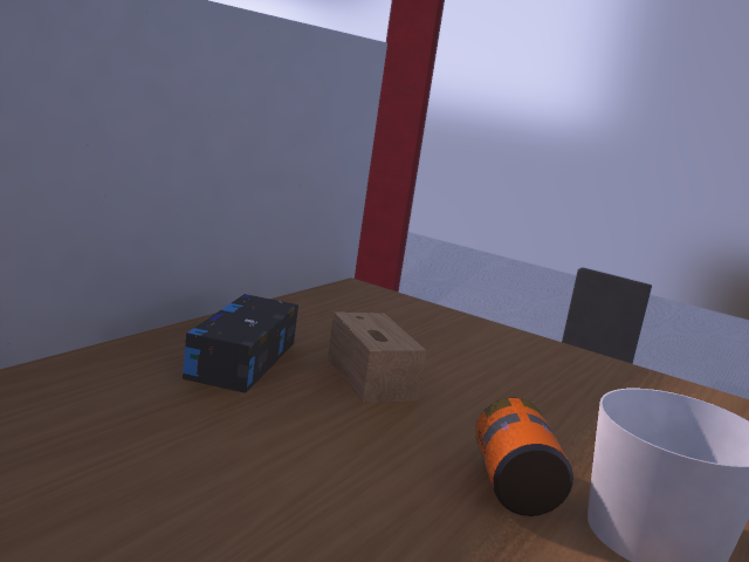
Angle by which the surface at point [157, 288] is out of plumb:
0 deg
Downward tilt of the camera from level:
15 deg
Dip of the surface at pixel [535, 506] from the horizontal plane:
90 deg
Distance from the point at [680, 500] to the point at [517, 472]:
5 inches
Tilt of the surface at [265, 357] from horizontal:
90 deg
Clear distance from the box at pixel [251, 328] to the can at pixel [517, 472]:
10 inches
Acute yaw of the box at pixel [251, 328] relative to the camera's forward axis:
9 deg
